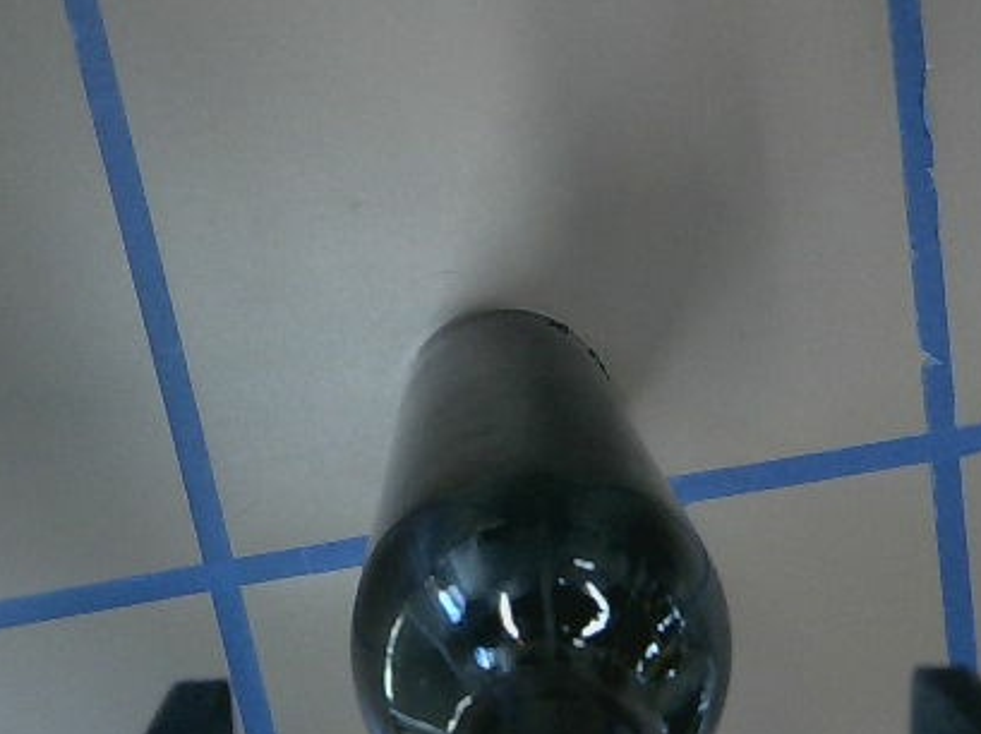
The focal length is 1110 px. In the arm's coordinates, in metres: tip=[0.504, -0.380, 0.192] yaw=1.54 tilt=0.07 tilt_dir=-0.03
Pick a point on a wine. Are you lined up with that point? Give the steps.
Wine: pixel (538, 502)
Spot straight below the gripper: (554, 607)
Gap right in the image ≈ -0.001 m
Gap up in the image ≈ 0.012 m
Image right, in the arm's axes = (cos(yaw), sin(yaw)) = (cos(1.54), sin(1.54)) = (0.031, 1.000)
Image up, in the arm's axes = (-sin(yaw), cos(yaw)) = (-1.000, 0.031)
Move = gap right × image right + gap up × image up = -0.001 × (0.031, 1.000) + 0.012 × (-1.000, 0.031) = (-0.012, -0.001) m
Target = tip + move = (0.504, -0.380) + (-0.012, -0.001) = (0.492, -0.381) m
Length of the move = √((-0.012)² + (-0.001)²) = 0.012 m
Lined up (within 0.02 m)? 0.012 < 0.02, so yes
